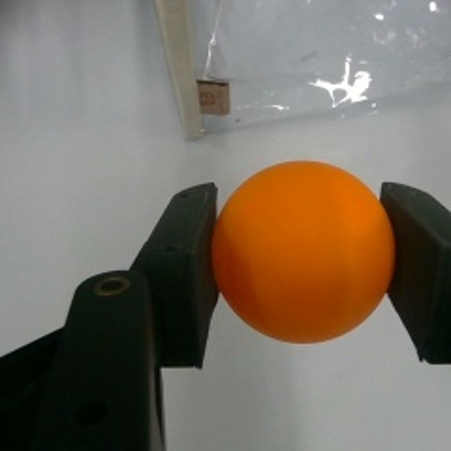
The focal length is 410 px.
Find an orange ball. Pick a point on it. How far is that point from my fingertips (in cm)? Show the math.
Where the fingertips would meet: at (301, 256), depth ≈ 11.2 cm
Orange ball: at (301, 235), depth ≈ 8.7 cm
Forward = object depth − fingertip depth = 8.7 − 11.2 = -2.5 cm
Right of the fingertips ≈ -0.2 cm
Down from the fingertips ≈ -0.6 cm
Total distance = √(forward² + right² + down²) = √((-2.5)² + (-0.2)² + (-0.6)²) = 2.6 cm
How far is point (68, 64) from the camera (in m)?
0.281
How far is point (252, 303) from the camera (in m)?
0.091
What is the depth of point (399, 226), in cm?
9.5
